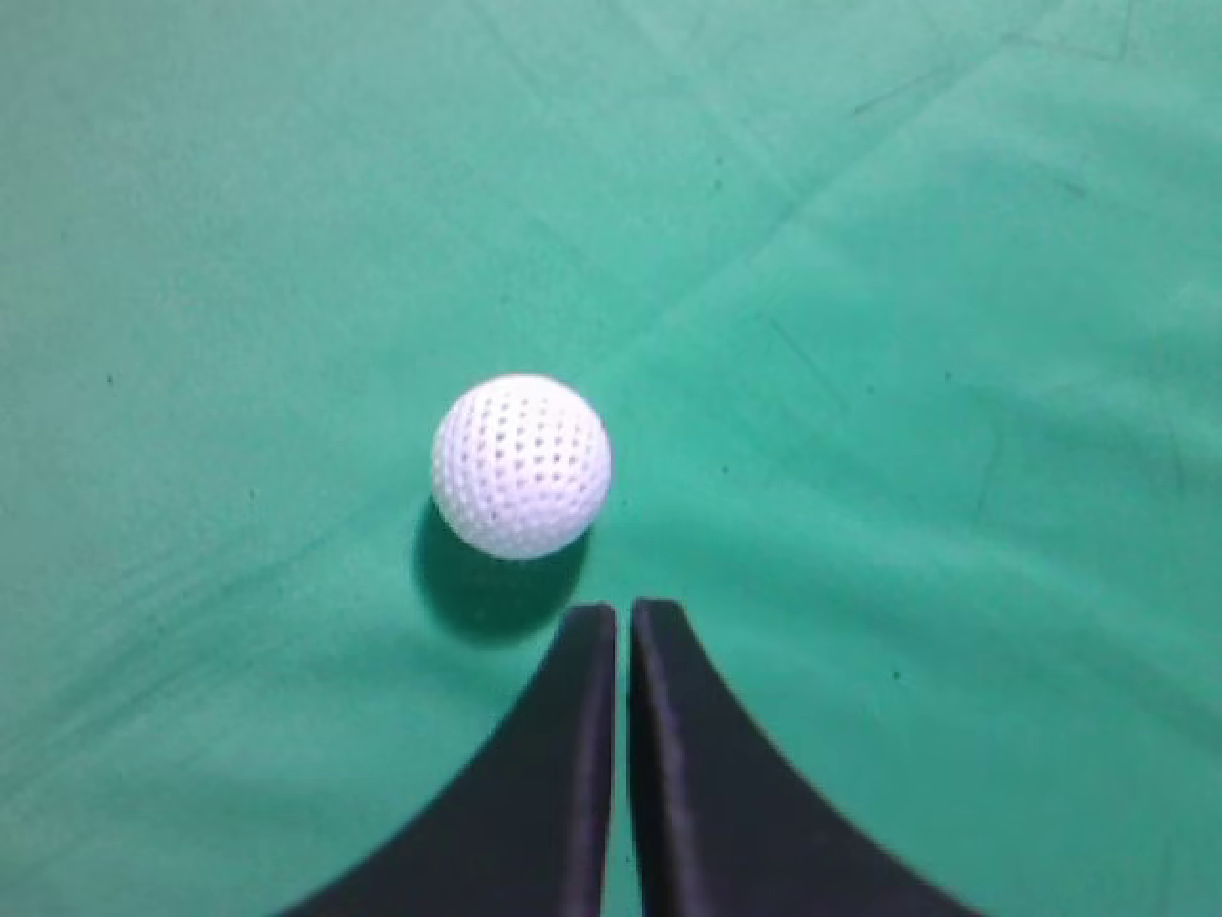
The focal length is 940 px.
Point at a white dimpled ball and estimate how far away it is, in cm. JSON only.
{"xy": [520, 447], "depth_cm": 19.2}
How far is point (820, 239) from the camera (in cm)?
24.3
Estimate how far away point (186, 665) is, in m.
0.225
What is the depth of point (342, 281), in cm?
23.6
